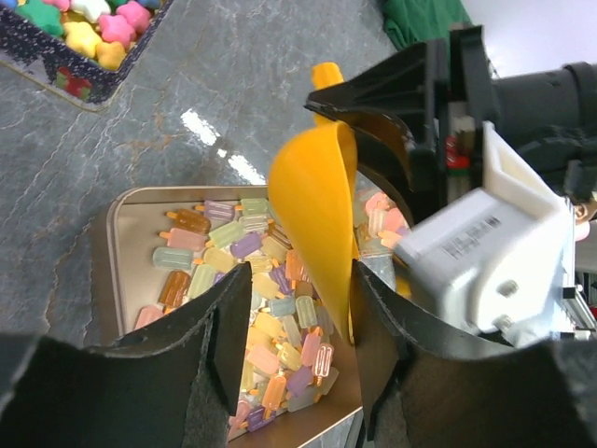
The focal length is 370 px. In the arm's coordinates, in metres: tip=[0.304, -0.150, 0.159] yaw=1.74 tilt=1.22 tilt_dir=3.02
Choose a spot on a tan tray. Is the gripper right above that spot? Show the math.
Tan tray: at (131, 293)
Where the gripper would land: (299, 270)
Error right in the picture ≈ -0.030 m
Error up in the picture ≈ -0.004 m
Picture right, in the arm's axes = (cos(yaw), sin(yaw)) = (cos(1.74), sin(1.74)) = (-0.168, 0.986)
Picture up, in the arm's axes = (-sin(yaw), cos(yaw)) = (-0.986, -0.168)
Move = error right * picture right + error up * picture up = -0.030 * (-0.168, 0.986) + (-0.004) * (-0.986, -0.168) = (0.009, -0.029) m
Target = tip + move = (0.304, -0.150) + (0.009, -0.029) = (0.313, -0.179) m
Length of the move = sqrt(0.009^2 + (-0.029)^2) = 0.030 m
Lined up (within 0.02 m)? 0.030 >= 0.02, so no
